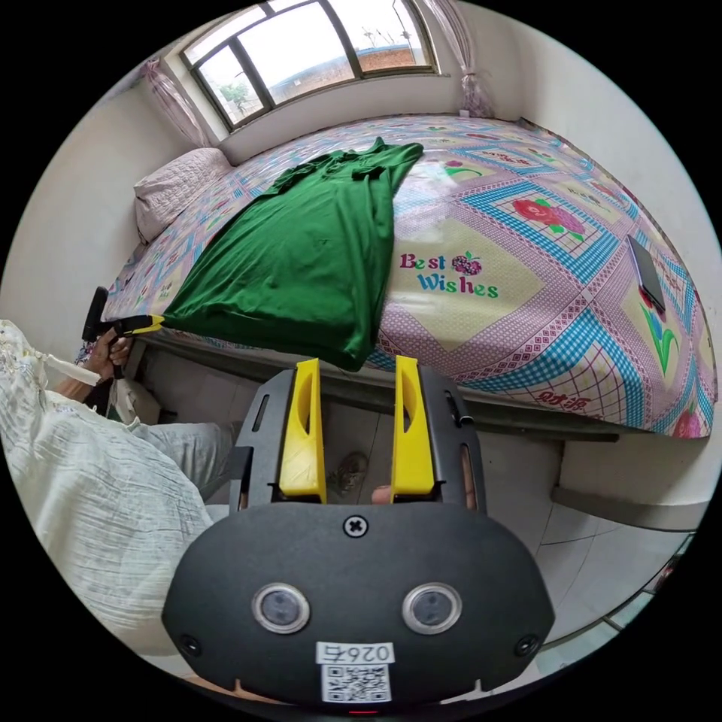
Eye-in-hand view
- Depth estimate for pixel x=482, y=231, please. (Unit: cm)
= 28.3
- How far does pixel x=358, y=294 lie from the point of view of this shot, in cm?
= 28.4
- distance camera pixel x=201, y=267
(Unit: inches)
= 18.5
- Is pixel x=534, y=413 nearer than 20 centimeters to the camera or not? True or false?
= false
